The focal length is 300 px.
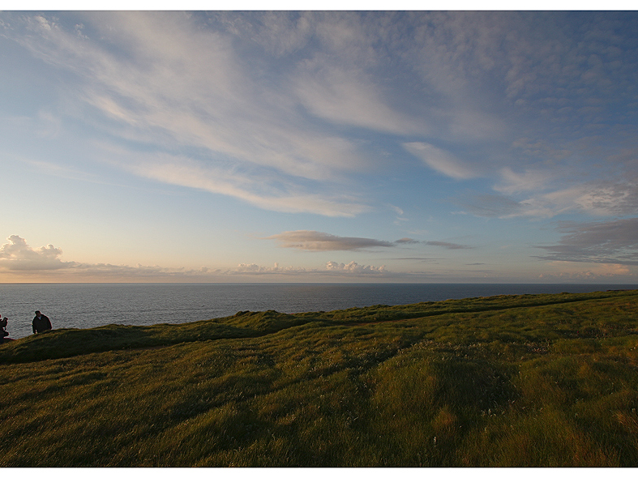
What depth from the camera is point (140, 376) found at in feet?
44.2

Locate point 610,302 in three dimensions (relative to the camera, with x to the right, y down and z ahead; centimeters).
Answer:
(3550, 792, 3567)

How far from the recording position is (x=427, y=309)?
47.8 meters

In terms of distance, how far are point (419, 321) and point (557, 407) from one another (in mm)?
25577

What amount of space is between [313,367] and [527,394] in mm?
7887

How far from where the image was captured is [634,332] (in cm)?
1844

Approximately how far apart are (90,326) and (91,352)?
6839 centimetres

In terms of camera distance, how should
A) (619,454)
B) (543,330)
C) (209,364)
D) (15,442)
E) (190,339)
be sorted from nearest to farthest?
(619,454)
(15,442)
(209,364)
(543,330)
(190,339)

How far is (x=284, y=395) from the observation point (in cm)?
949

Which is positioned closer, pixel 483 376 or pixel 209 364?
pixel 483 376

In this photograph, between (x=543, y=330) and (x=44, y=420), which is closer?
(x=44, y=420)

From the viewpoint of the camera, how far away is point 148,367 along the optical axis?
15.2 meters

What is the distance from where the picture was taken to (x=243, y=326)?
35.7 metres

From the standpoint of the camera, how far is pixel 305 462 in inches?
246

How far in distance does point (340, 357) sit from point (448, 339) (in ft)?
27.4

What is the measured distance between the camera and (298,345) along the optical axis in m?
19.0

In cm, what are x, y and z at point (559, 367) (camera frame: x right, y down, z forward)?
(793, 427, 966)

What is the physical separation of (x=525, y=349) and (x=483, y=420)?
9464 millimetres

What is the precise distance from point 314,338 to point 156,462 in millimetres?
15902

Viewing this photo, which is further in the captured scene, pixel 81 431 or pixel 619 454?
pixel 81 431

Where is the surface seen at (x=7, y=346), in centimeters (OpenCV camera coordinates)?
(-2444, 857, 2358)

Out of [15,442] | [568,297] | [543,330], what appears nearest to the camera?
[15,442]

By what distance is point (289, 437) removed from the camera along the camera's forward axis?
690 cm
